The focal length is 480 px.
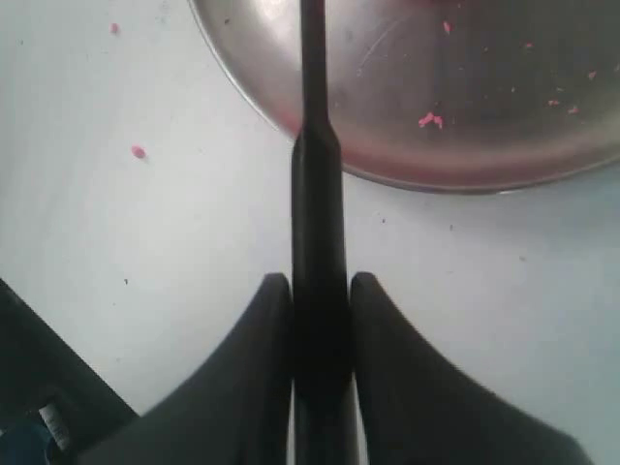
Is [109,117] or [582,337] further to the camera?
[109,117]

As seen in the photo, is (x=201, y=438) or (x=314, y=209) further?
(x=314, y=209)

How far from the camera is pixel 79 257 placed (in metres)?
0.308

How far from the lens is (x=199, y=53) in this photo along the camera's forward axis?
251mm

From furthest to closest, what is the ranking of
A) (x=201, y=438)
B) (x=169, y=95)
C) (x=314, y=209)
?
(x=169, y=95) → (x=314, y=209) → (x=201, y=438)

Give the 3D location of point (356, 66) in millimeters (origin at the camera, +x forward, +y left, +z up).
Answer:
(208, -21, 63)

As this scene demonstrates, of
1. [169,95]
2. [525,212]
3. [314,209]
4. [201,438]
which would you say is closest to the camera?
[201,438]

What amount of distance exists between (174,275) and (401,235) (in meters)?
0.137

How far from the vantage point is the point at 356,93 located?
0.209 meters

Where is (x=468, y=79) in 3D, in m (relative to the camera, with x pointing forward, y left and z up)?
(0.192, -0.064, 0.052)

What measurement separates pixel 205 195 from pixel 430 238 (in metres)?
0.123

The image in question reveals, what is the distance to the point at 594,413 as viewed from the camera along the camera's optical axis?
0.641 feet

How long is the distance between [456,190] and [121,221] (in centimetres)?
19.8

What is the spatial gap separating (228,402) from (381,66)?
167mm

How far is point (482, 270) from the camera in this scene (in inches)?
8.10

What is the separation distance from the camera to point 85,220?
0.983 ft

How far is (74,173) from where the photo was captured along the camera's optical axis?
0.296m

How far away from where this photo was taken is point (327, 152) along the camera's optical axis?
0.113 m

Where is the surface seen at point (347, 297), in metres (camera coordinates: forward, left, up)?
(0.104, -0.008, -0.019)

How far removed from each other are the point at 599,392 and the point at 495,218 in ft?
0.264

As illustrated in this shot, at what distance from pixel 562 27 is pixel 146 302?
0.254 meters

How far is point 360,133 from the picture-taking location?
21.0cm

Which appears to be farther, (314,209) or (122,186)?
(122,186)
